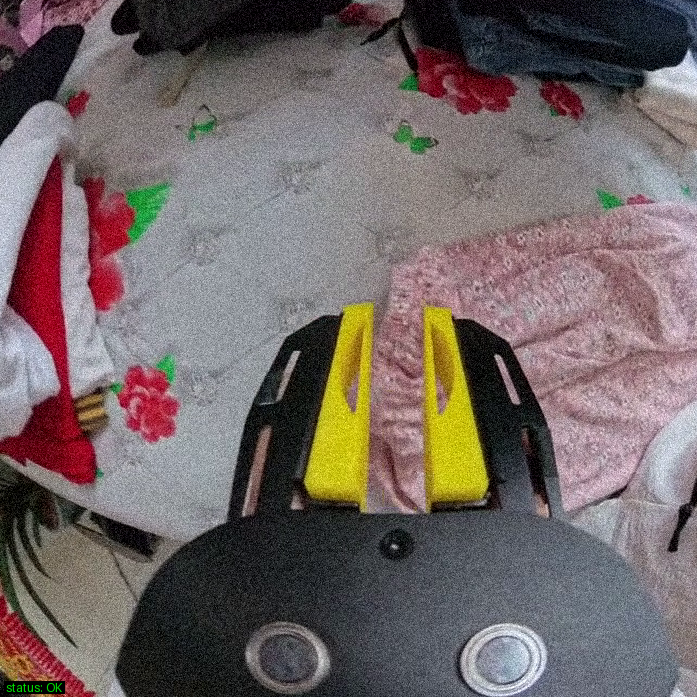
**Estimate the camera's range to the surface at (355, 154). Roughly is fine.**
around 0.32 m

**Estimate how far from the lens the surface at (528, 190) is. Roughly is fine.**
around 0.32 m

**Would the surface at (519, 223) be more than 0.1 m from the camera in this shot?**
yes

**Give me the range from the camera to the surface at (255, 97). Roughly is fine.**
around 0.32 m

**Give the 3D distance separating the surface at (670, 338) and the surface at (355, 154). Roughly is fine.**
around 0.57 m

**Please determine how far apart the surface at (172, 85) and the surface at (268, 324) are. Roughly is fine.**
around 0.40 m

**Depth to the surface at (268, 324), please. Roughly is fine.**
around 0.33 m

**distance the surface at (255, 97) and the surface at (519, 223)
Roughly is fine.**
around 0.39 m

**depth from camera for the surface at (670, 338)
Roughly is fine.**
around 0.32 m

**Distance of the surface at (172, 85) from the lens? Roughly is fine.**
around 0.31 m

